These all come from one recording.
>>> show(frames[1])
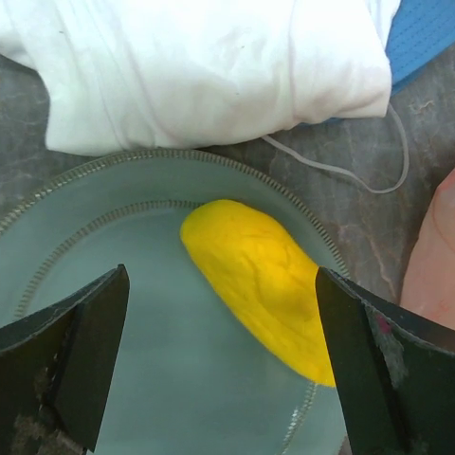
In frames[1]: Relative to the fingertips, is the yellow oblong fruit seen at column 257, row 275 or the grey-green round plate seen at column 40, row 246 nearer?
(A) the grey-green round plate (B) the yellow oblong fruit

B

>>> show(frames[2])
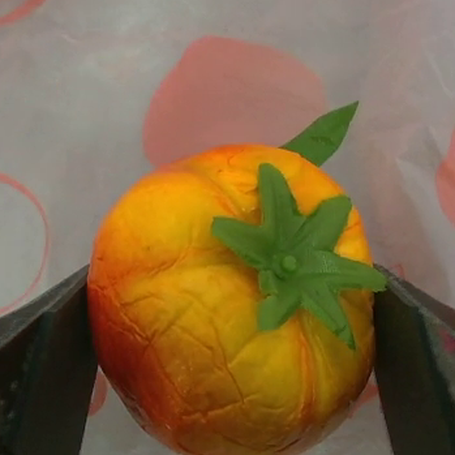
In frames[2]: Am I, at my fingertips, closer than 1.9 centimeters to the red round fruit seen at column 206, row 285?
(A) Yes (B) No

B

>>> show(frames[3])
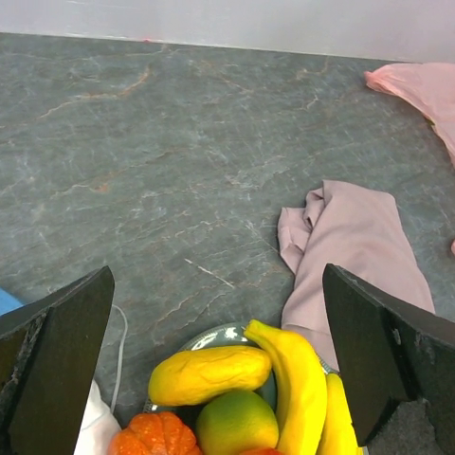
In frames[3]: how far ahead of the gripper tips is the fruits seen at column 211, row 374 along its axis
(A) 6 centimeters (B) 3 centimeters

B

